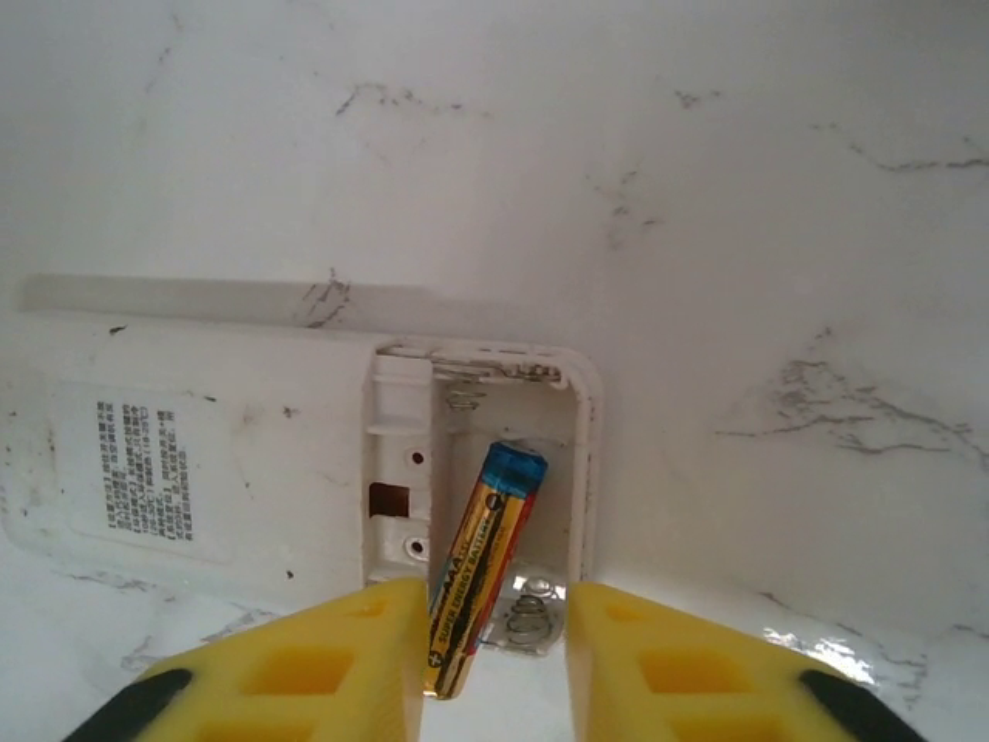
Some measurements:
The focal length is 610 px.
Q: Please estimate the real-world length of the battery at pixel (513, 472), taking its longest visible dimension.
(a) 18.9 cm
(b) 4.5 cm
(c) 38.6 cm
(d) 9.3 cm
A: b
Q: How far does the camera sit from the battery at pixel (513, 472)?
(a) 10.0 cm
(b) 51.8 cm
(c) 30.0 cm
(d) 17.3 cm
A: a
